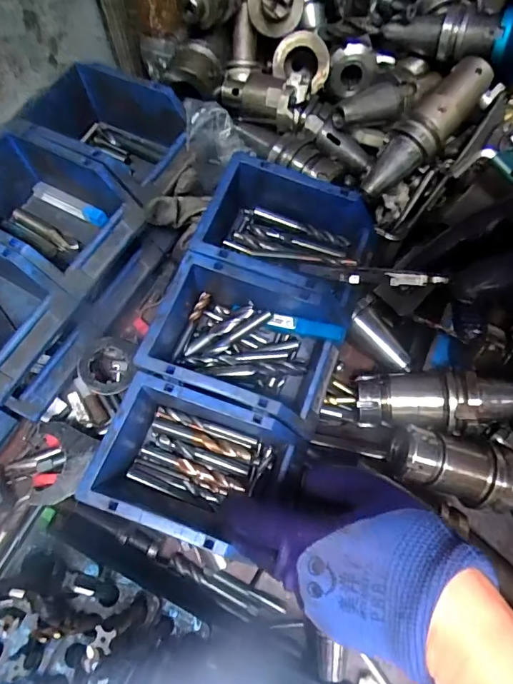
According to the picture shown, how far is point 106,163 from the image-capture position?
0.394 metres

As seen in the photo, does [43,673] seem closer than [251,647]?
Yes

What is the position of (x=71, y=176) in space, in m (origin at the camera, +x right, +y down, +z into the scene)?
(-0.173, -0.154, 0.420)

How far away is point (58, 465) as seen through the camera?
0.419 m

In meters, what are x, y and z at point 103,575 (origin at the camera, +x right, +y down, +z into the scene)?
(-0.120, 0.183, 0.351)

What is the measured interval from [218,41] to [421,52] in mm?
236

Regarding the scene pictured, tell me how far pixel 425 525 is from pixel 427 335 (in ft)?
0.858

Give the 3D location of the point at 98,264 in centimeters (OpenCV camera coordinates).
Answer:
(-13.9, -6.8, 39.5)

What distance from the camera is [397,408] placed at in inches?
15.93

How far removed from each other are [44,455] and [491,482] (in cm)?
40.4

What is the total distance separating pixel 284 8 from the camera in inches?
16.23

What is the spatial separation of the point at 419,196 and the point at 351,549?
0.380 metres

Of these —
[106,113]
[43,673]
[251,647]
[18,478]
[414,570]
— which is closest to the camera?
[414,570]

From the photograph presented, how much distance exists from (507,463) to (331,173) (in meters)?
0.317

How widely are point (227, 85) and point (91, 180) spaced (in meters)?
0.188

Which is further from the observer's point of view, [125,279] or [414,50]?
[414,50]

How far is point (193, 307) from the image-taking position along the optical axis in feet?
1.361

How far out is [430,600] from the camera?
21.7cm

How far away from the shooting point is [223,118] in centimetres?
43.4

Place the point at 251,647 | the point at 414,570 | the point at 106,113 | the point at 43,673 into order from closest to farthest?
the point at 414,570, the point at 43,673, the point at 251,647, the point at 106,113

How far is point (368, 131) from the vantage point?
0.502 meters

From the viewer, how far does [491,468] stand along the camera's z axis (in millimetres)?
389

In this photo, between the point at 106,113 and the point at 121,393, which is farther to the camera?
the point at 106,113
